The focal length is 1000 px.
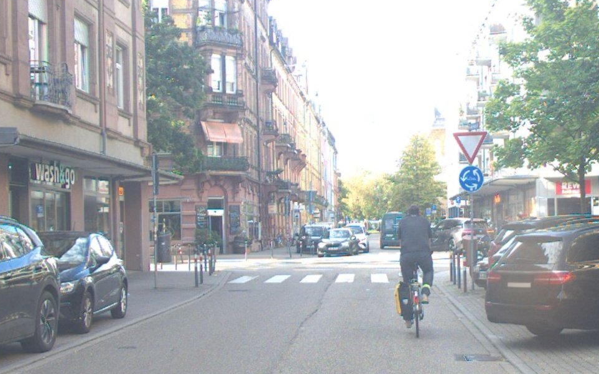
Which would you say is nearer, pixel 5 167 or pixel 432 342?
pixel 432 342

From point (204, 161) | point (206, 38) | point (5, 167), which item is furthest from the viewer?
point (206, 38)

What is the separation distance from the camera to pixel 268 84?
72463mm

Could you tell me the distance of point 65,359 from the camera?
1221 cm

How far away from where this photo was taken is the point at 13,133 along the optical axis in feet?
65.8

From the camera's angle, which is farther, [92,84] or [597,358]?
[92,84]

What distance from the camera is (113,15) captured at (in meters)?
31.9

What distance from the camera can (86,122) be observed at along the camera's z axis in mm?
28716

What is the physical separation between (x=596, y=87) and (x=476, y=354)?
11.3 meters

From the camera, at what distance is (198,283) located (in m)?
26.7

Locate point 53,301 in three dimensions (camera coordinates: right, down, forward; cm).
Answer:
(-307, 138, 1302)

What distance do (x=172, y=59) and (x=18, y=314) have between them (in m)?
42.4

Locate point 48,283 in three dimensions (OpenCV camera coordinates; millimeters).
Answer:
(-3077, 1144, 12820)

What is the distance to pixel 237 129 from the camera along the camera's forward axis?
194 ft

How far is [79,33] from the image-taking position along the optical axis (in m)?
29.3

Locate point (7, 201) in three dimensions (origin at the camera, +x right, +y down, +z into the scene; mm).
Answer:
(-6234, 315, 22537)

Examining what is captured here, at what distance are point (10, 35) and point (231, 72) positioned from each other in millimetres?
35365

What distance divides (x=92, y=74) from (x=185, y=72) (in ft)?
71.6

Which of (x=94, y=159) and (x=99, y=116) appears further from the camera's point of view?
(x=99, y=116)

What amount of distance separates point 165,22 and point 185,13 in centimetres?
404

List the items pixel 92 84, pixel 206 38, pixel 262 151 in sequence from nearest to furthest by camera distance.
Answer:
1. pixel 92 84
2. pixel 206 38
3. pixel 262 151

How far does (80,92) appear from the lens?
93.3 ft

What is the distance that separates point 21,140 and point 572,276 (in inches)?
475
